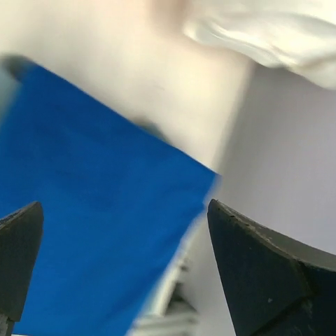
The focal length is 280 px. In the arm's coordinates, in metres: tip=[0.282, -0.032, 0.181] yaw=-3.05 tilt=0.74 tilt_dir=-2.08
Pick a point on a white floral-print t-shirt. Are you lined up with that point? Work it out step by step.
White floral-print t-shirt: pixel (273, 36)
Going straight down, the gripper lands at: (61, 154)
Error right in the image ~ 0.170 m
Error up in the image ~ 0.109 m
Image right, in the arm's axes = (cos(yaw), sin(yaw)) = (cos(-3.05), sin(-3.05)) = (-0.996, -0.091)
Image up, in the arm's axes = (-sin(yaw), cos(yaw)) = (0.091, -0.996)
Move = error right * image right + error up * image up = 0.170 * (-0.996, -0.091) + 0.109 * (0.091, -0.996) = (-0.159, -0.124) m
Target = tip + move = (0.282, -0.032) + (-0.159, -0.124) = (0.123, -0.156) m
Length of the move = sqrt((-0.159)**2 + (-0.124)**2) = 0.202 m
Lined up (within 0.02 m)? 0.202 >= 0.02, so no
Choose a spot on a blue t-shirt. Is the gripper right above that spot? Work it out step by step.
Blue t-shirt: pixel (85, 210)
Going straight down, the gripper lands at: (61, 154)
Error right in the image ~ 0.021 m
Error up in the image ~ -0.063 m
Image right, in the arm's axes = (cos(yaw), sin(yaw)) = (cos(-3.05), sin(-3.05)) = (-0.996, -0.091)
Image up, in the arm's axes = (-sin(yaw), cos(yaw)) = (0.091, -0.996)
Move = error right * image right + error up * image up = 0.021 * (-0.996, -0.091) + (-0.063) * (0.091, -0.996) = (-0.027, 0.061) m
Target = tip + move = (0.282, -0.032) + (-0.027, 0.061) = (0.255, 0.029) m
Length of the move = sqrt((-0.027)**2 + 0.061**2) = 0.067 m
Lined up (within 0.02 m)? 0.067 >= 0.02, so no
